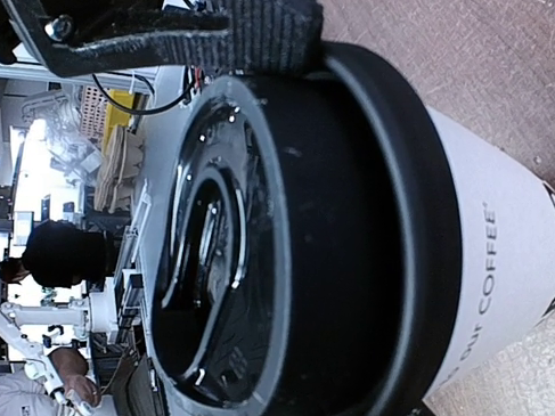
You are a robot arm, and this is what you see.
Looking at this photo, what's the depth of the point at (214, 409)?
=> 6.4 centimeters
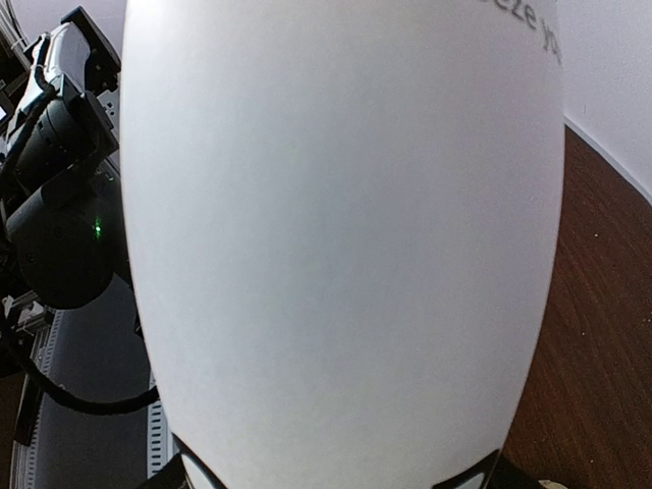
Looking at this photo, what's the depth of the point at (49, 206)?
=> 14.7 centimeters
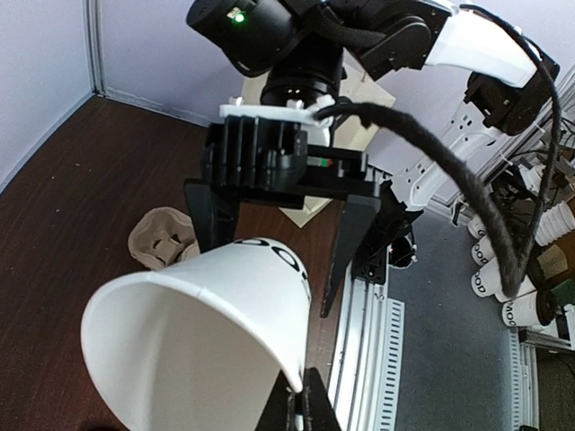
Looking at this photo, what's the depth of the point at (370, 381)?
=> 43.9 centimeters
